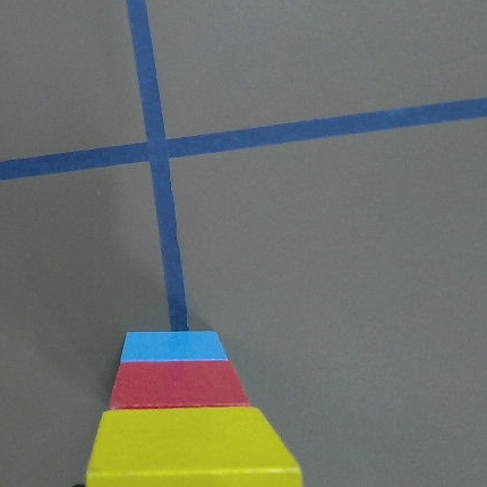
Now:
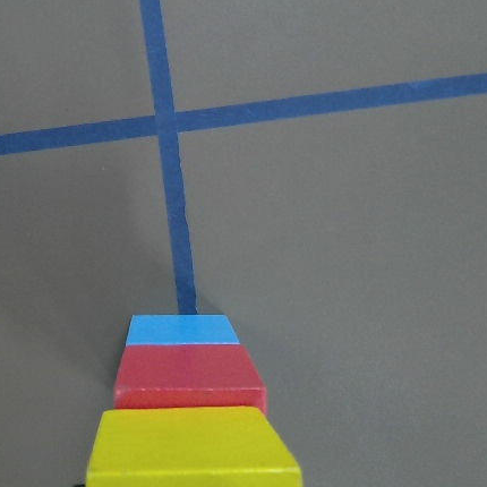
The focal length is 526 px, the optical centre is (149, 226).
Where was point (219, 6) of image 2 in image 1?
[206, 39]
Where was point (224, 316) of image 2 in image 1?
[214, 332]
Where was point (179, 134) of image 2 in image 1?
[170, 159]
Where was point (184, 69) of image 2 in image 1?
[174, 99]
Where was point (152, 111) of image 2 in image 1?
[144, 138]
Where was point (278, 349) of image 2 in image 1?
[265, 363]
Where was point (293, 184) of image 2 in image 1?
[278, 206]
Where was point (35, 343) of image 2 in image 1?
[34, 359]
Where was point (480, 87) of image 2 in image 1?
[453, 114]
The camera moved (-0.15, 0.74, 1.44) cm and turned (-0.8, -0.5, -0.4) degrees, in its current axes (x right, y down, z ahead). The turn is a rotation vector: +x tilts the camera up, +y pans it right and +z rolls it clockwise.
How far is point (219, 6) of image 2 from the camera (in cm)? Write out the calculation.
In image 1: (206, 39)
Lens distortion: small
Without the rotation = (206, 39) rotated by (0.8, 0.5, 0.4) degrees = (212, 31)
Shift in y = 31 - 6 = 25 px
Pixels from centre = 31 - 226 = -195 px
Depth = (focal length × move down - pixels from centre × move ahead) / shift = (526 × 0.74 - (-195) × 1.44) / 25 = (389.24 - (-280.8)) / 25 = 670.04 / 25 = 26.8 cm
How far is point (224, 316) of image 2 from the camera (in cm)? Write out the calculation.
In image 1: (214, 332)
Lens distortion: small
Without the rotation = (214, 332) rotated by (0.8, 0.5, 0.4) degrees = (218, 325)
Shift in y = 325 - 316 = 9 px, too small to triangulate
Depth by eye ≈ 26.2 cm
